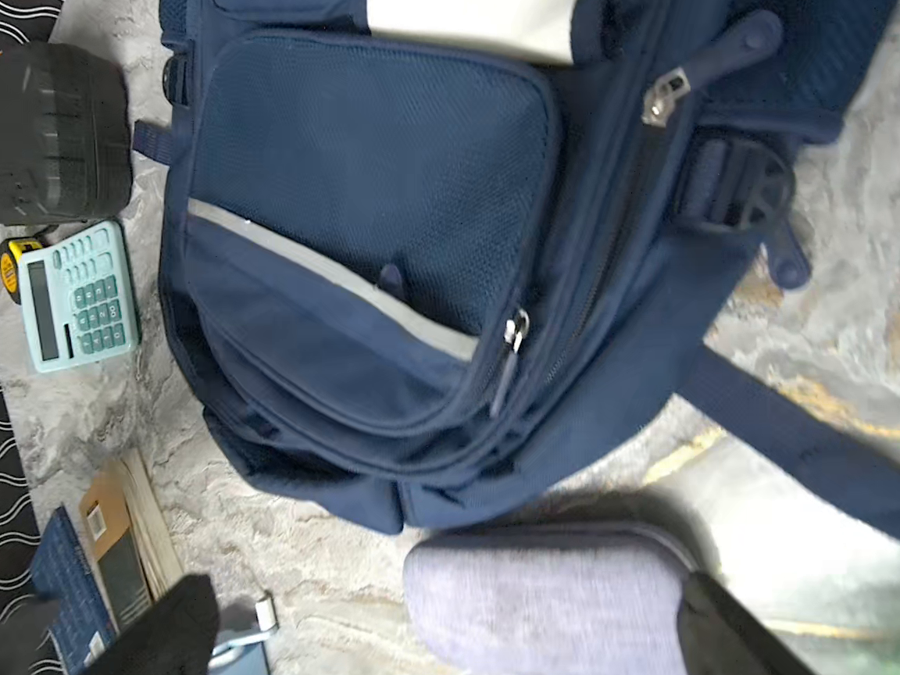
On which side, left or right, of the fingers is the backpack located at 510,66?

Right.

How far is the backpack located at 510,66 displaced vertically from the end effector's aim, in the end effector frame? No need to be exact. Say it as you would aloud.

Eight centimetres up.

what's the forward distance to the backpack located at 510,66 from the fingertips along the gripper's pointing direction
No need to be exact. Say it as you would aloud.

Fifteen centimetres.

